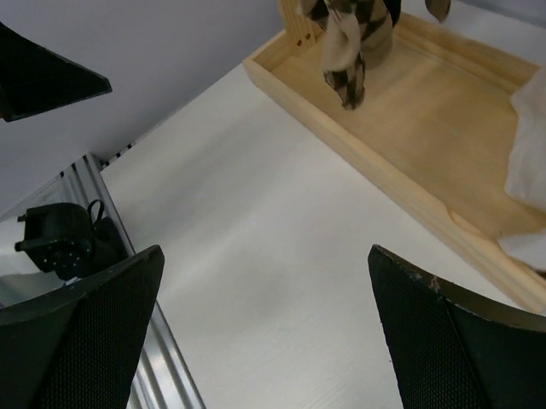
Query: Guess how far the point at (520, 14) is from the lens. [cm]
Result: 52.7
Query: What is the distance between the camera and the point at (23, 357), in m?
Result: 0.067
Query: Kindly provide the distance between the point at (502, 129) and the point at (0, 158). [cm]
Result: 84.5
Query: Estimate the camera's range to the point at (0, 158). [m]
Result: 0.629
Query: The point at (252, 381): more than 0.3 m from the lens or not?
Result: yes
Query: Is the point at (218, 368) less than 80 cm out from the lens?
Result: yes
